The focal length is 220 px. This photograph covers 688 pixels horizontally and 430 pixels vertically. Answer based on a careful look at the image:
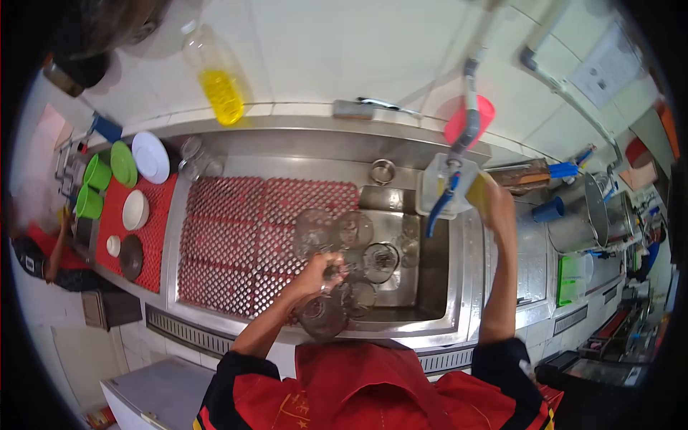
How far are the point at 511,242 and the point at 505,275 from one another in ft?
0.193

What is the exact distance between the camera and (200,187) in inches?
24.30

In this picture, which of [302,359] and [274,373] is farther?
[302,359]

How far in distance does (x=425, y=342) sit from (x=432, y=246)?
37.3 centimetres

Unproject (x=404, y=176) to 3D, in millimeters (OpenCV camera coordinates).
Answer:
(187, -125, 701)

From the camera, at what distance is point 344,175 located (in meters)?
0.649

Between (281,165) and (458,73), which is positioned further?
(281,165)

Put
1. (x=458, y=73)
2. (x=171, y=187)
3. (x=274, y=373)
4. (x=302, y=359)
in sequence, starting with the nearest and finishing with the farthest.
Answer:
1. (x=274, y=373)
2. (x=458, y=73)
3. (x=302, y=359)
4. (x=171, y=187)

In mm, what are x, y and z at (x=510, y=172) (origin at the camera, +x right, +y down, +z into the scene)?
(580, -147, 620)

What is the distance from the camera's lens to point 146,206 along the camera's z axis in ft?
1.854

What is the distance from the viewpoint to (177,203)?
0.584 metres

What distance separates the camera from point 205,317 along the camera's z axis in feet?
1.751

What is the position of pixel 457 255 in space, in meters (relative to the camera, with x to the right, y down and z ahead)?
(0.341, 0.126, 0.614)

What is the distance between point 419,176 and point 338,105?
31.9 cm

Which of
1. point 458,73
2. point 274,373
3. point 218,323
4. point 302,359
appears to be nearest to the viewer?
point 274,373

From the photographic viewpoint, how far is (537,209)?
64.0 centimetres

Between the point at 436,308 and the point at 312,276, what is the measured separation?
52.4 cm

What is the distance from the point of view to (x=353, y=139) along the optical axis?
563mm

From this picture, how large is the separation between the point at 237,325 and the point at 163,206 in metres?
0.493

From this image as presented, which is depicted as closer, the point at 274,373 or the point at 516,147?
the point at 274,373

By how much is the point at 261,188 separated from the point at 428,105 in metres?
0.532

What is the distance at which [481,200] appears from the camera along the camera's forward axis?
1.188ft

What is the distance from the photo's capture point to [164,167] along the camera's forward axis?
54.8 cm
